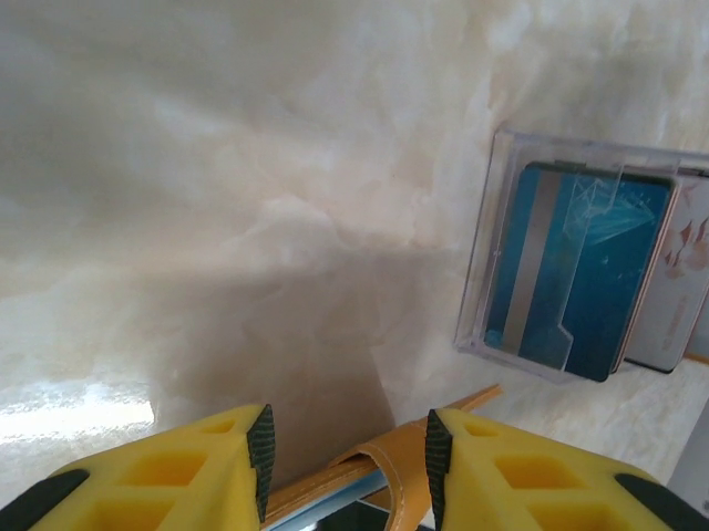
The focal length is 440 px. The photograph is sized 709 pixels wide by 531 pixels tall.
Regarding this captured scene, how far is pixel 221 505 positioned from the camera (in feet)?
0.198

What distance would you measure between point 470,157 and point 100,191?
5.33 inches

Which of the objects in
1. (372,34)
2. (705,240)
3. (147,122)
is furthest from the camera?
(705,240)

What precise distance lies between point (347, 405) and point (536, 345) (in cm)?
8.9

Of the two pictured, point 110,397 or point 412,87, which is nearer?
point 110,397

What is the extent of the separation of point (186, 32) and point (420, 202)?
99 mm

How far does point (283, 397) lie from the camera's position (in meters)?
0.164

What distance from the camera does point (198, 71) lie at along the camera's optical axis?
113 millimetres

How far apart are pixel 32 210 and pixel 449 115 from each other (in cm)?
13.7

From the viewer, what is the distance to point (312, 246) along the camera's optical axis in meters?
0.150

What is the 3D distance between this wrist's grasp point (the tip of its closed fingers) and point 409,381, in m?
0.115

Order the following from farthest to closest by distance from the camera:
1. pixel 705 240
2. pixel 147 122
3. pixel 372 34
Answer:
pixel 705 240
pixel 372 34
pixel 147 122

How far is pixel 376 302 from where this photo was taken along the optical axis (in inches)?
6.92

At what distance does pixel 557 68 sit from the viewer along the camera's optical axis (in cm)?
19.1

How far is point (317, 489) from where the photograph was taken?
0.562 feet

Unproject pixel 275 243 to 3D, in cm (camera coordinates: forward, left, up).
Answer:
(14.2, 2.3, 0.8)

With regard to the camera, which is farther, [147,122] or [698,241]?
[698,241]

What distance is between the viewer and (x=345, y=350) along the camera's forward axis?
17.4cm

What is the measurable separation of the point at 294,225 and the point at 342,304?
0.039m

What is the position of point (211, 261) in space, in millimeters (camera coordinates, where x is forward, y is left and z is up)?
(132, 41, 2)

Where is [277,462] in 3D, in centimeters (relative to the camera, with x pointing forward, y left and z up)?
(17.4, 2.8, -7.8)

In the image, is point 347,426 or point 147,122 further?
point 347,426

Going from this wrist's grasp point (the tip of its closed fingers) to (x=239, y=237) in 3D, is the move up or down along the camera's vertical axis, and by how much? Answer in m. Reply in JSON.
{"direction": "up", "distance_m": 0.044}

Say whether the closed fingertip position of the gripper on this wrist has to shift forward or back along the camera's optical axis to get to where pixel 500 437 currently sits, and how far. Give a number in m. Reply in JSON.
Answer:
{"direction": "back", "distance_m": 0.018}

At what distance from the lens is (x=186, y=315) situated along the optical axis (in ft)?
0.435

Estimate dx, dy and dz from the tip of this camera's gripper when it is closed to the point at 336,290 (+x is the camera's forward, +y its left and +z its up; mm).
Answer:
(68, 5, 26)

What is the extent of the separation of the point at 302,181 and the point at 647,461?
57.3 centimetres
